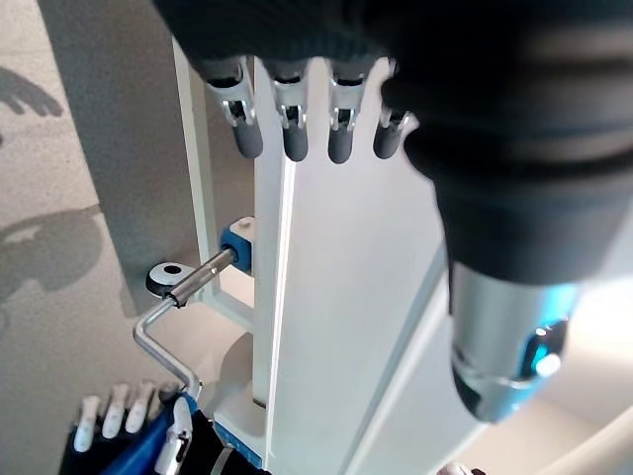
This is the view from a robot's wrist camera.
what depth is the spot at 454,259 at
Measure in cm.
7.3

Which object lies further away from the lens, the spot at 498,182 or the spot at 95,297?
spot at 95,297

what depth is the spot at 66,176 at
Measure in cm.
54.7

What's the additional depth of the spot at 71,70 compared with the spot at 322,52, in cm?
43.0

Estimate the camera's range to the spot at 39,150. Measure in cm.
50.1

